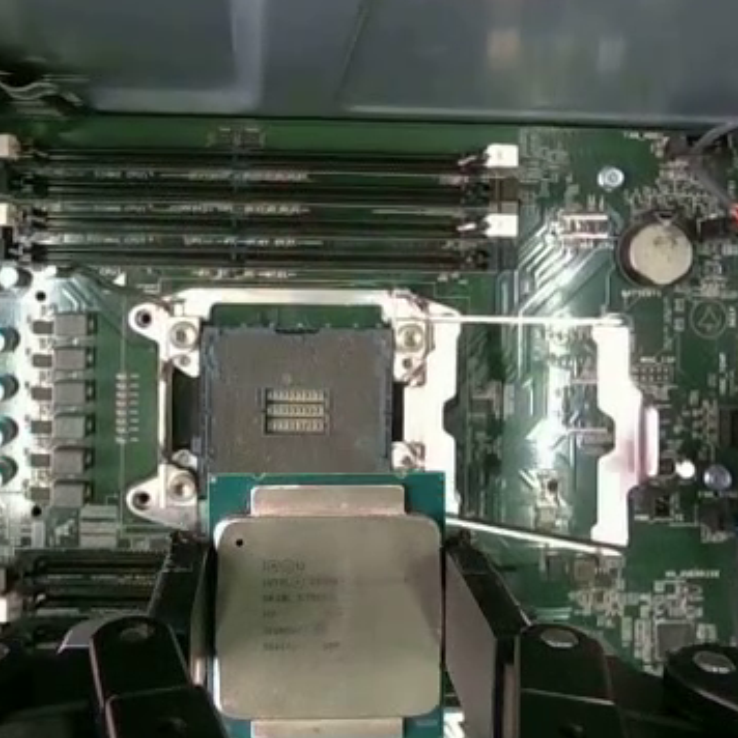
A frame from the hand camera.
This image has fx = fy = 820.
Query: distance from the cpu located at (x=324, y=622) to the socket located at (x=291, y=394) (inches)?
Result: approximately 4.2 inches
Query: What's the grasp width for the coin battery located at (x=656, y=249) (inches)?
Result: approximately 1.0 inches
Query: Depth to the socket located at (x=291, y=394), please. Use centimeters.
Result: approximately 25.4 centimeters
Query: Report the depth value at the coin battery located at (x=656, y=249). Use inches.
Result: approximately 10.1 inches
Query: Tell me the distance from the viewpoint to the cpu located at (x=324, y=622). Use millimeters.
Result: approximately 150 millimeters
